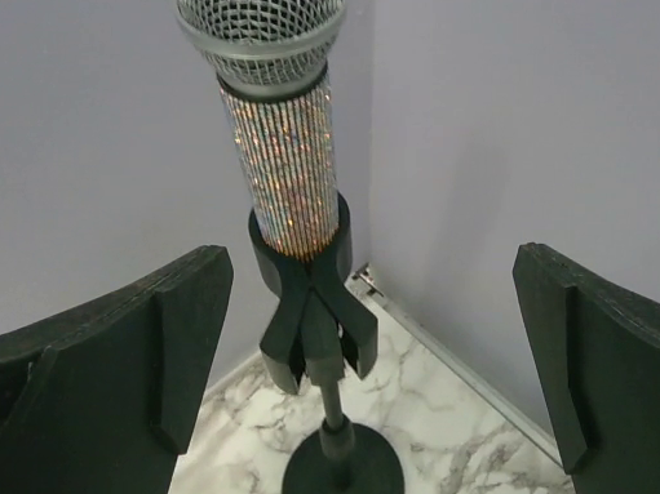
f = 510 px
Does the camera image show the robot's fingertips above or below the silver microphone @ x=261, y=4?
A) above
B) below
B
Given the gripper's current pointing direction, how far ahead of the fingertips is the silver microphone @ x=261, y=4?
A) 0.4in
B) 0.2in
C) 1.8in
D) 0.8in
C
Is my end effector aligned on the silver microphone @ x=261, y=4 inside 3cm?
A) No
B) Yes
A
